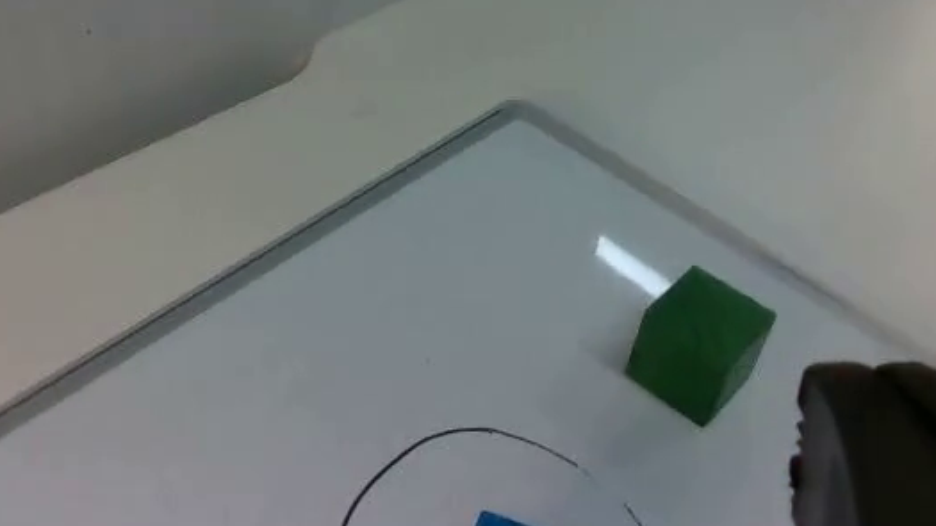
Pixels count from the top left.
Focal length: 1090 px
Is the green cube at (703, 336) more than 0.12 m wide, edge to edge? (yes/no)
No
